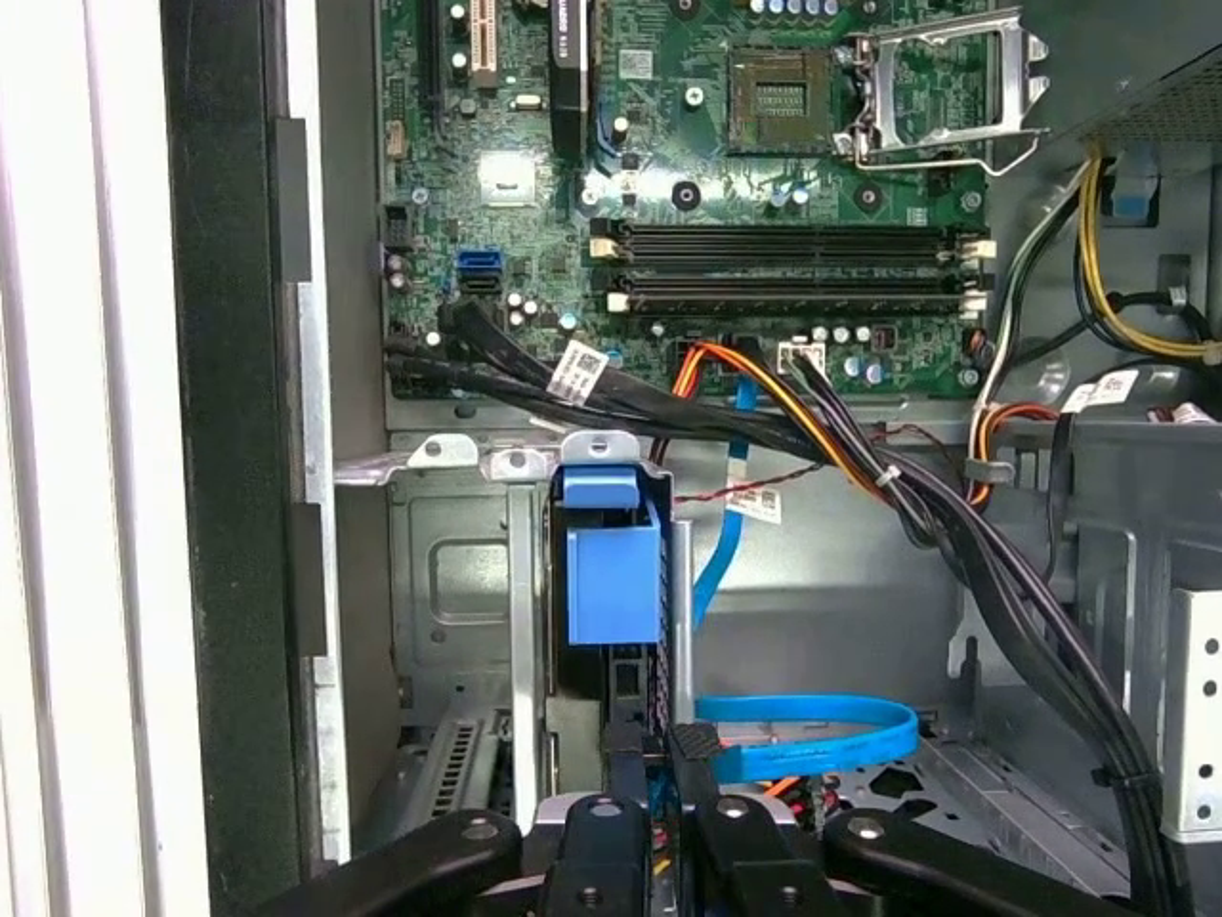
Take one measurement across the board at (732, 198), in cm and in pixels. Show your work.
Real span: about 24.2 cm
Edges: (384, 198), (984, 198)
Apparent span = 984 - 384 = 600 px
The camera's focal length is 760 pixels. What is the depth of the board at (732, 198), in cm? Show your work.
Depth = focal length * real span / apparent span = 760 * 24.2 / 600 = 30.7 cm
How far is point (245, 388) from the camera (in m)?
0.146
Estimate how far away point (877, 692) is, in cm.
34.1
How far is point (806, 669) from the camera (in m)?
0.339
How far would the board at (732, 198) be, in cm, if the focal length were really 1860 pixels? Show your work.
Depth = focal length * real span / apparent span = 1860 * 24.2 / 600 = 75.0 cm
